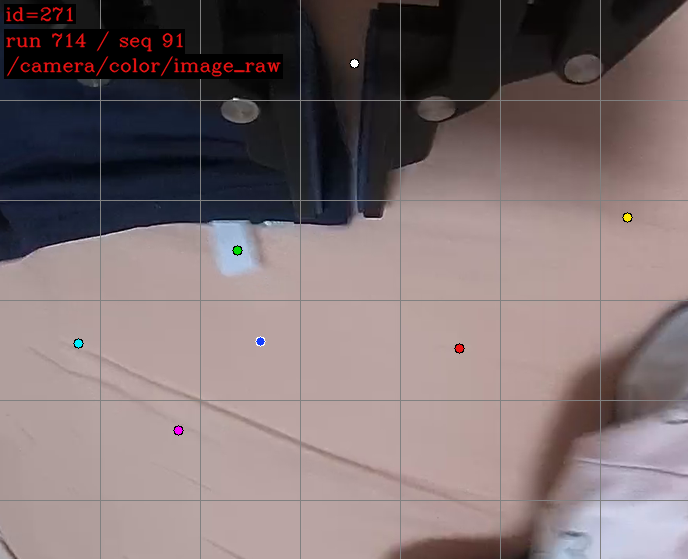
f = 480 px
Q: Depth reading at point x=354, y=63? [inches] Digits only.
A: 4.6
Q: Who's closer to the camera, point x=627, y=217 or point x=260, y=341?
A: point x=627, y=217
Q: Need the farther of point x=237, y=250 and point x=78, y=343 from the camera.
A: point x=78, y=343
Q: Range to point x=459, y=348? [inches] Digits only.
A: 5.0
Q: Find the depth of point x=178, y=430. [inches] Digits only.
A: 7.5
